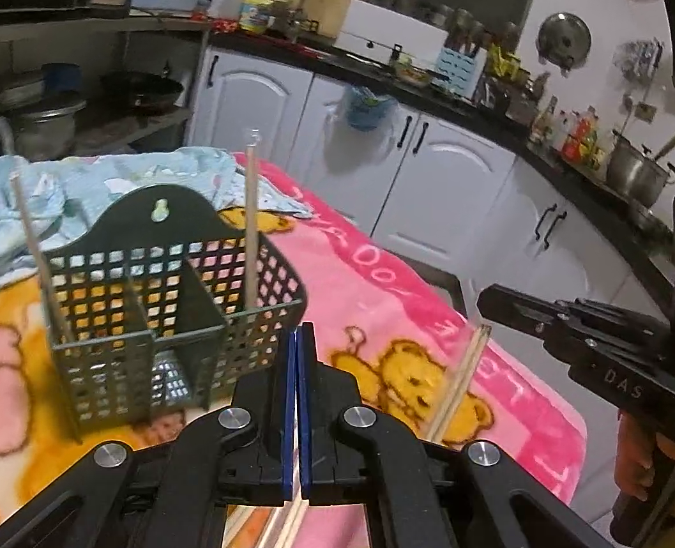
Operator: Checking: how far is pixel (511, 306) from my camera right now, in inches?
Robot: Its depth is about 8 in.
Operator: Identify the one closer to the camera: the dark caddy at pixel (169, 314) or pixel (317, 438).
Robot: Pixel (317, 438) is closer.
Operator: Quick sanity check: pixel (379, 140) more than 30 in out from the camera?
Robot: Yes
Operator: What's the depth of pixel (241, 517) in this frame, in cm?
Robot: Maybe 23 cm.
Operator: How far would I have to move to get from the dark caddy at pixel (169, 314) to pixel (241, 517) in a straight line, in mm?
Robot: ~168 mm
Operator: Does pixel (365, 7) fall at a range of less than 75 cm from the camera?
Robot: No
